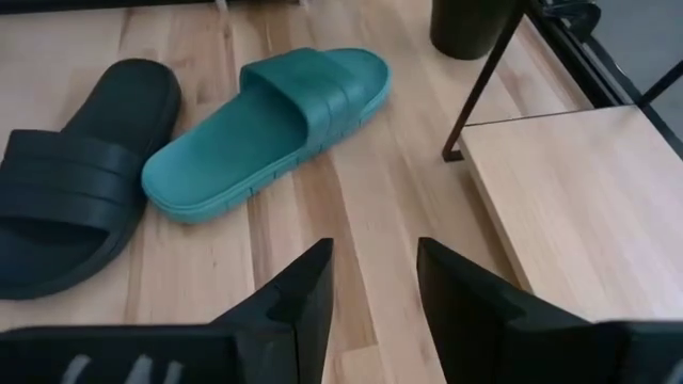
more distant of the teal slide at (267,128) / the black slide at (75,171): teal slide
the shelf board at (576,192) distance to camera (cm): 28.7
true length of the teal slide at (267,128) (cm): 25.3
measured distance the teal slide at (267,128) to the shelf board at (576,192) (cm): 27.2
